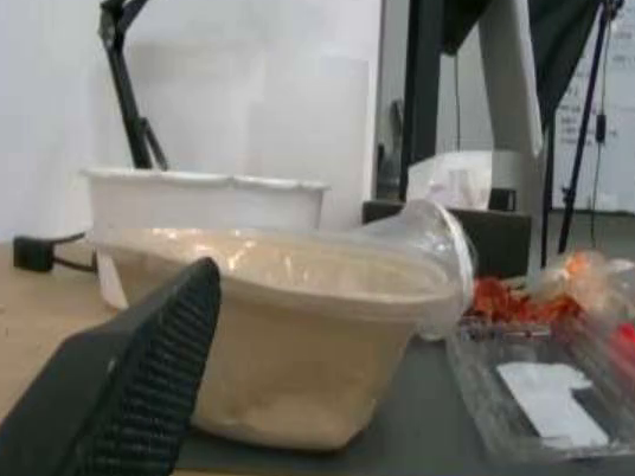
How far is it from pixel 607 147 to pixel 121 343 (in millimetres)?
2746

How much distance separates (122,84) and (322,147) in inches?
10.44

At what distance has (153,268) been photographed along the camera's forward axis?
0.258m

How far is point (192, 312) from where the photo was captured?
10.7cm

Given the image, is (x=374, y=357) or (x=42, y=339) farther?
(x=42, y=339)

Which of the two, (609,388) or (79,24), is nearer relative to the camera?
(609,388)

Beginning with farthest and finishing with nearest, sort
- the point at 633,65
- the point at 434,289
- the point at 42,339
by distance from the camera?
the point at 633,65 → the point at 42,339 → the point at 434,289

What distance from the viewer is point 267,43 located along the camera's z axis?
84.9cm

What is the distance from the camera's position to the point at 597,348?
1.199ft

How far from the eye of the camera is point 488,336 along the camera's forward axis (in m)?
0.430

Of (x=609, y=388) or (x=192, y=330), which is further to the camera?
(x=609, y=388)

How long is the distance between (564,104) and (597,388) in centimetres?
240.8

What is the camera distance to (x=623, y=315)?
0.501 m

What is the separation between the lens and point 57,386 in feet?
0.280

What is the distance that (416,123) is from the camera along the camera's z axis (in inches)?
38.07

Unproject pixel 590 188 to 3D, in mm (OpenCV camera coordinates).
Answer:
(1256, -165, 2488)

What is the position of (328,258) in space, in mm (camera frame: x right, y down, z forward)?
(9, 10, 361)

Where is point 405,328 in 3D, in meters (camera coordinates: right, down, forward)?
(0.039, 0.030, 0.249)

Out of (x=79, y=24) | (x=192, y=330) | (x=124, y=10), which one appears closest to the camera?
(x=192, y=330)

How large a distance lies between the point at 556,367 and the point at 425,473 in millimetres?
164

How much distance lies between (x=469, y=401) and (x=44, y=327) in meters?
0.329

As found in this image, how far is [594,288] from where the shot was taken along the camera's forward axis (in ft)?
1.658
